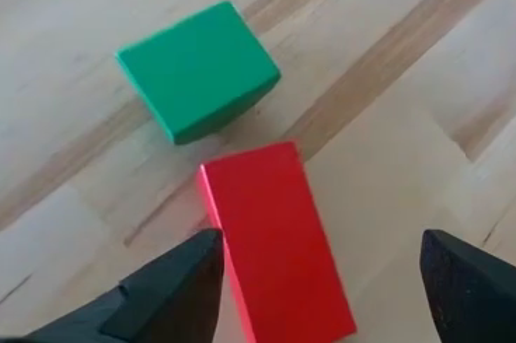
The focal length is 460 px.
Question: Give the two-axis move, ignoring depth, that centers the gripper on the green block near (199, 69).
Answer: left by 1.4 in / up by 1.5 in

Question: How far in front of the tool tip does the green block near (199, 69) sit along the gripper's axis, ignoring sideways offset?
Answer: 1.5 in

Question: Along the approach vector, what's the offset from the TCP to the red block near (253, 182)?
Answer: 1.1 in

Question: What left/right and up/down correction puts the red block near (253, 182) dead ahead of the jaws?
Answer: left by 0.8 in / up by 0.3 in

